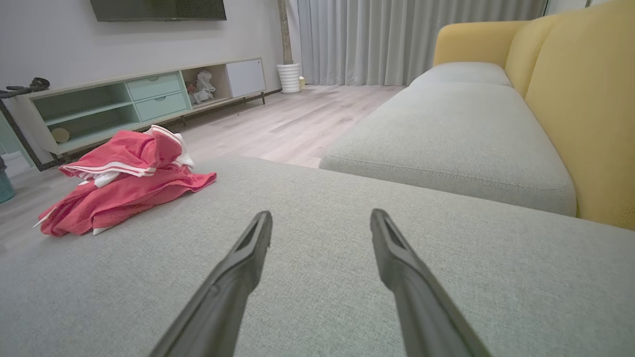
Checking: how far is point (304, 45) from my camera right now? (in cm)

approximately 383cm

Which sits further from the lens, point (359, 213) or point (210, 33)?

point (210, 33)

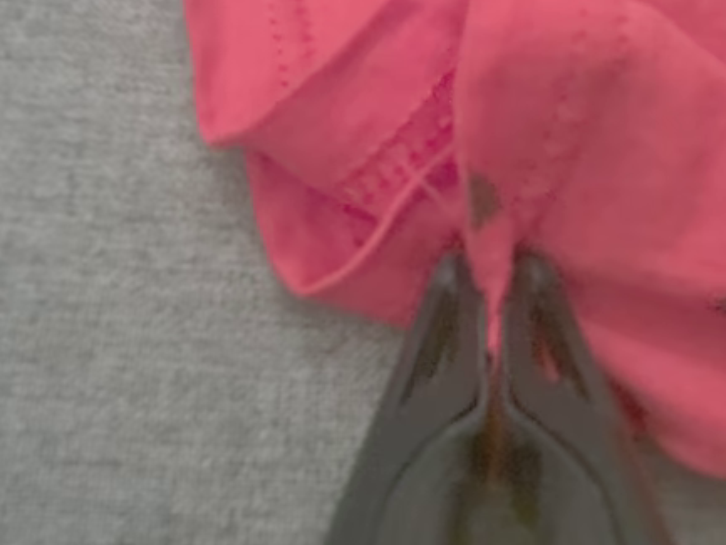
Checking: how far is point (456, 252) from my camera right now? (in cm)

approximately 10cm

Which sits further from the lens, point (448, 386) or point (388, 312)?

point (388, 312)

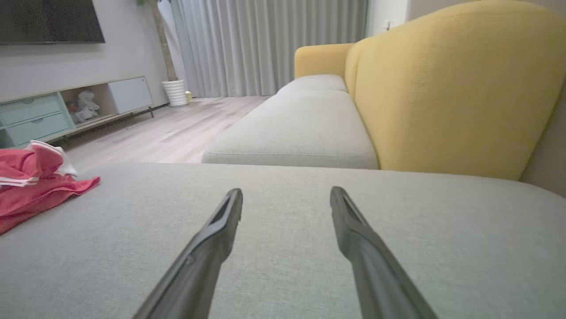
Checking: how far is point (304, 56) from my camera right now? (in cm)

approximately 263cm

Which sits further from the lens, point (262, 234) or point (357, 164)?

point (357, 164)

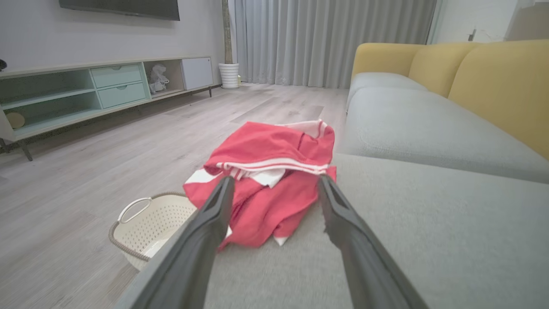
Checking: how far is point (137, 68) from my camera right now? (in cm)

approximately 176cm

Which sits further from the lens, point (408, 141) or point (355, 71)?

point (355, 71)

